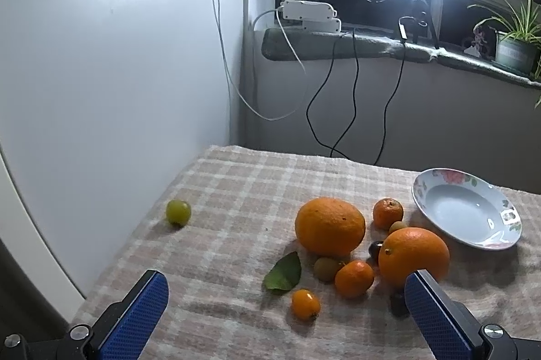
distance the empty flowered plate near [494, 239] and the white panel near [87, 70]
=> Roughly 52.6 cm.
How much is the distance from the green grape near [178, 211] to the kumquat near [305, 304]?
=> roughly 19.0 cm
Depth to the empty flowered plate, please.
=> The camera is 30.0 cm from the empty flowered plate.
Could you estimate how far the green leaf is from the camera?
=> 27.9 cm.
